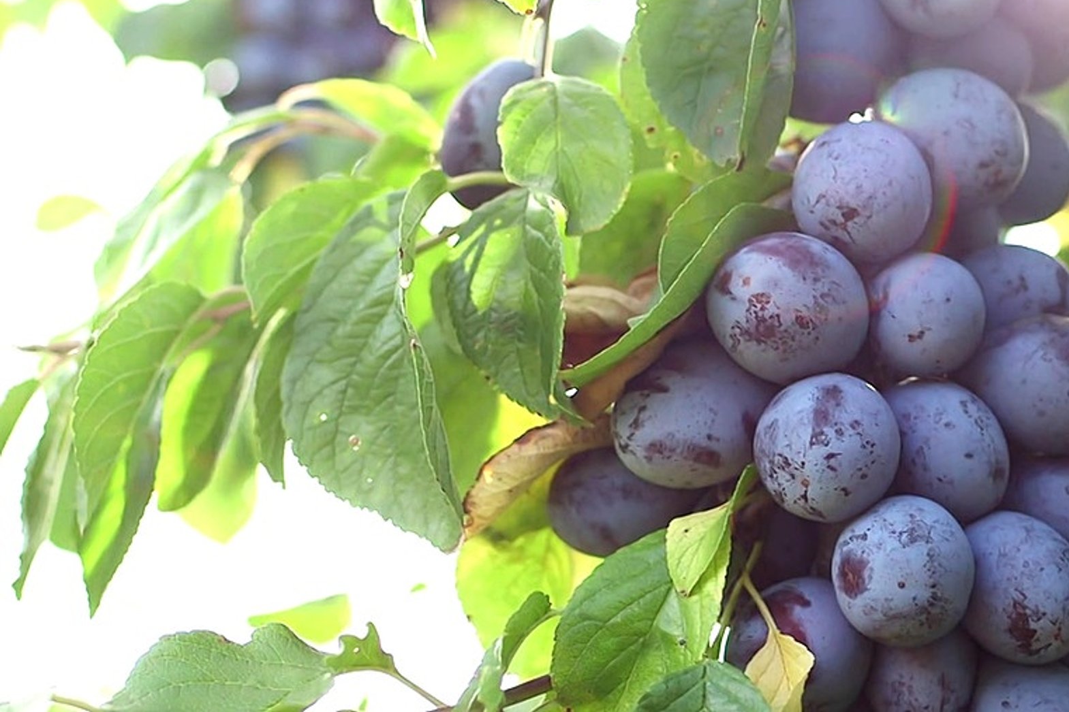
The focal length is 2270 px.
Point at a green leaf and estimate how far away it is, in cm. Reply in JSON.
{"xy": [367, 386], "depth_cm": 51.0}
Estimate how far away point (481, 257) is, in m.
0.51
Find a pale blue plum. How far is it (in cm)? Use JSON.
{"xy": [1050, 384], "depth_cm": 49.0}
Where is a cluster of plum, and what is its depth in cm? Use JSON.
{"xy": [892, 465], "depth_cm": 47.2}
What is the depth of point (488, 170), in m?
0.56
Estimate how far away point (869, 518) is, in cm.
46.9
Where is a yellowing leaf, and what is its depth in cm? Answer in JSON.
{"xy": [527, 467], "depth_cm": 51.4}
